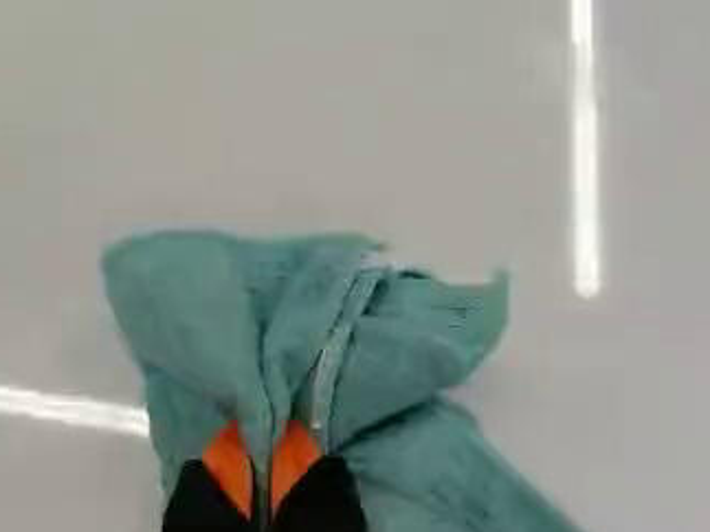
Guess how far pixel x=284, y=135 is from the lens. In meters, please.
0.272 m
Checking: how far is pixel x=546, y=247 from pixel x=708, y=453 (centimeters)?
10.7 cm
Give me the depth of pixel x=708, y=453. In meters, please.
0.231 m
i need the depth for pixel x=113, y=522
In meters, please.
0.177 m
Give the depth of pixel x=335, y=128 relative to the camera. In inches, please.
11.0 in
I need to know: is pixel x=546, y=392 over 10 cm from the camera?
yep
